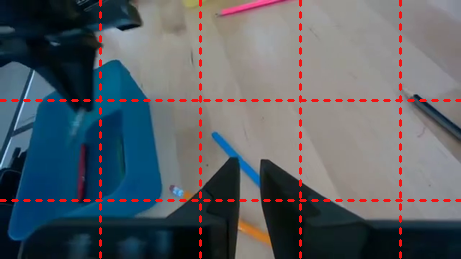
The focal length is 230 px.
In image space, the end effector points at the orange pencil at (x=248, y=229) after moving down.
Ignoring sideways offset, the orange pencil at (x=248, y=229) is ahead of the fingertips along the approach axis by 69 millimetres.
